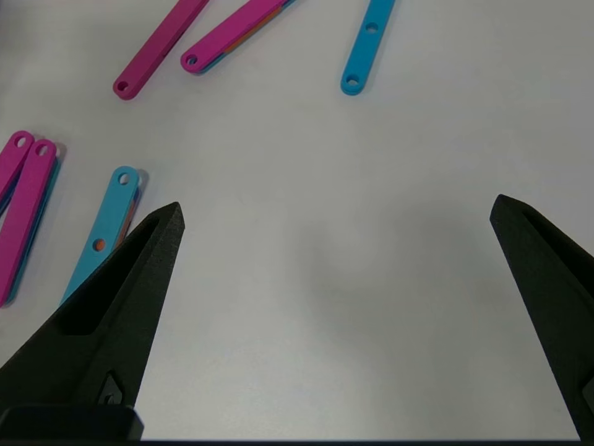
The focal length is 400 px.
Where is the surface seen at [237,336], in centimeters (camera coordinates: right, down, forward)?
(-3.8, 7.4, 26.2)

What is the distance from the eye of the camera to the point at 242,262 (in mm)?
277

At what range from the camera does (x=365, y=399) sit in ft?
0.795

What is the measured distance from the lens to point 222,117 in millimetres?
313

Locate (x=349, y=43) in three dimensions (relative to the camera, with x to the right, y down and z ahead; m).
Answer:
(0.042, -0.143, 0.322)

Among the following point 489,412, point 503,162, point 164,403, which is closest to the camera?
point 489,412

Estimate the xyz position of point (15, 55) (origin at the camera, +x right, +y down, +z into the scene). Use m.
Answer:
(-0.243, -0.144, 0.353)

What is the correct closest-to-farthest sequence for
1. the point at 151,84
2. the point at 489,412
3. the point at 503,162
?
the point at 489,412, the point at 503,162, the point at 151,84

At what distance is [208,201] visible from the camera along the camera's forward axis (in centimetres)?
29.4

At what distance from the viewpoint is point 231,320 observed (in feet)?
0.873

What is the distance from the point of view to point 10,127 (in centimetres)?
33.2

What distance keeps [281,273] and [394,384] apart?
0.100m

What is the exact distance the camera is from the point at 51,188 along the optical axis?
0.311 meters

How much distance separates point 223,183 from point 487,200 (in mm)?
187

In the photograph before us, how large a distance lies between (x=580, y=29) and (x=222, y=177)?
29.6 cm

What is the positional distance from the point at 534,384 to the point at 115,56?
0.392 meters

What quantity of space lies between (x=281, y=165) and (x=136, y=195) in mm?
108

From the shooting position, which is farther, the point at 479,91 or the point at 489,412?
the point at 479,91

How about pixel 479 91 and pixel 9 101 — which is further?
pixel 9 101

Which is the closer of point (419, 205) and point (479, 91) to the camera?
point (419, 205)

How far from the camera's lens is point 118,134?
1.045ft

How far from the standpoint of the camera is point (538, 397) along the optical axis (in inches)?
9.14

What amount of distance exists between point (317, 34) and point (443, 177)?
6.10 inches
